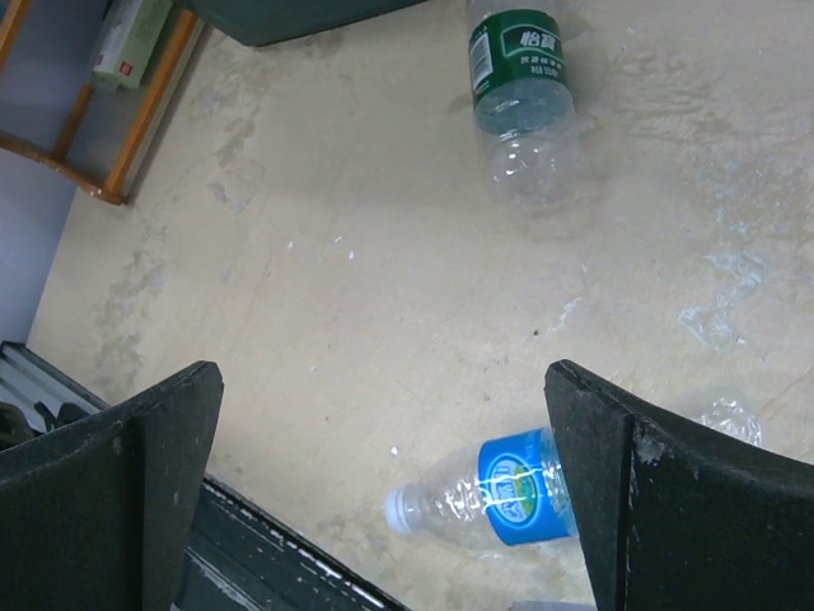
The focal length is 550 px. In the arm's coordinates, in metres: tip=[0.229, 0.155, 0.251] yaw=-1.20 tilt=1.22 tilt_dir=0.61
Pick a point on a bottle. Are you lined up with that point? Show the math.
Bottle: pixel (525, 115)
Going straight down, the gripper lands at: (590, 417)
Gap right in the picture ≈ -0.005 m
Gap up in the picture ≈ 0.177 m
Picture right, in the arm's axes = (cos(yaw), sin(yaw)) = (cos(-1.20), sin(-1.20)) = (0.362, -0.932)
Picture up, in the arm's axes = (-sin(yaw), cos(yaw)) = (0.932, 0.362)
Move = gap right × picture right + gap up × picture up = -0.005 × (0.362, -0.932) + 0.177 × (0.932, 0.362) = (0.163, 0.069) m
Target = tip + move = (0.229, 0.155) + (0.163, 0.069) = (0.392, 0.224) m
Distance to move = √(0.163² + 0.069²) = 0.177 m
Lined up (within 0.02 m)? 0.177 ≥ 0.02, so no
